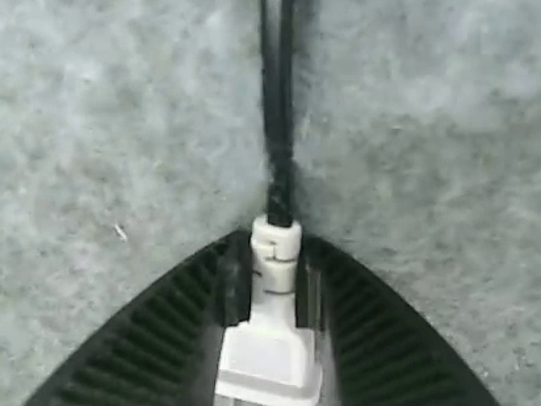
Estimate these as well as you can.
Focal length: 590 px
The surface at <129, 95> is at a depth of 10.6 centimetres.
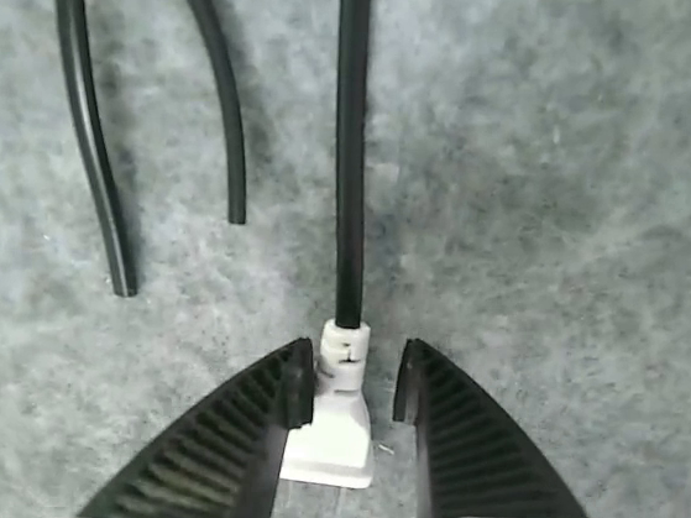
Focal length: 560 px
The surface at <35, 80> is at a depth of 11.4 centimetres.
